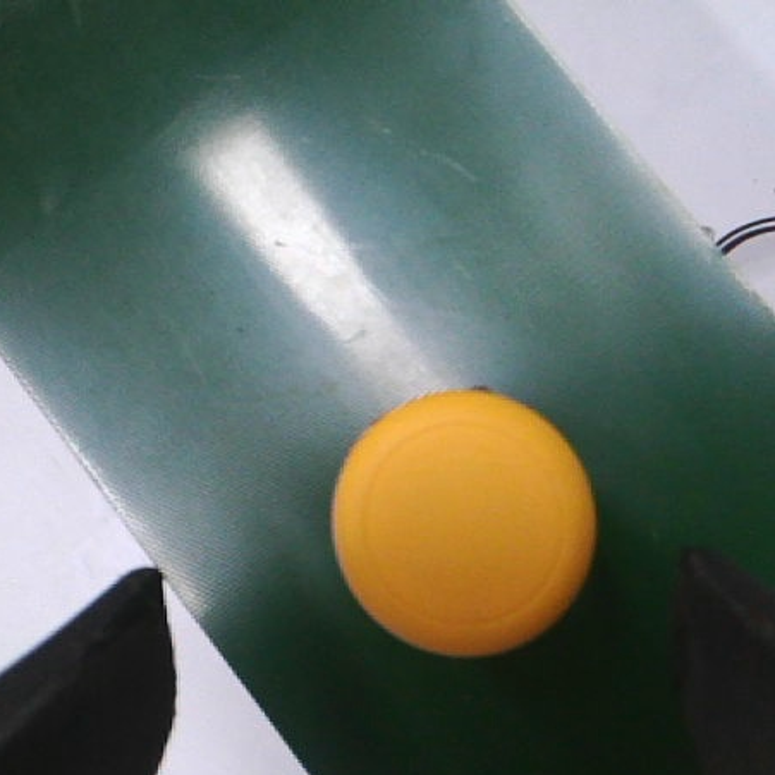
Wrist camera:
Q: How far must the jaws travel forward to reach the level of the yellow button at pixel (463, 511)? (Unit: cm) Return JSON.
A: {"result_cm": 1.8}
